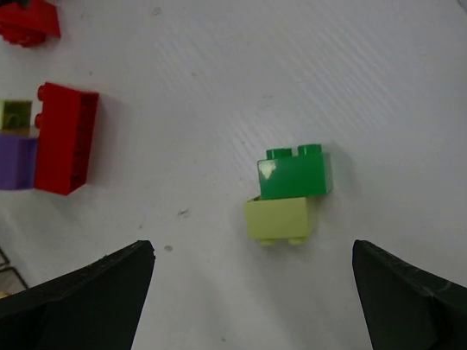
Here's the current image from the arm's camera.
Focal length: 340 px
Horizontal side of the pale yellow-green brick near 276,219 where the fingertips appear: left
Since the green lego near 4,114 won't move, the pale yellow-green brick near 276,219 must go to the left in the image to meet it.
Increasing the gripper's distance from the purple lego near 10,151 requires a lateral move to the right.
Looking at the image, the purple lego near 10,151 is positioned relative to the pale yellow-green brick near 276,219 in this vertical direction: up.
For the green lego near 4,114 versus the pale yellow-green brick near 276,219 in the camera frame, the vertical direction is up.
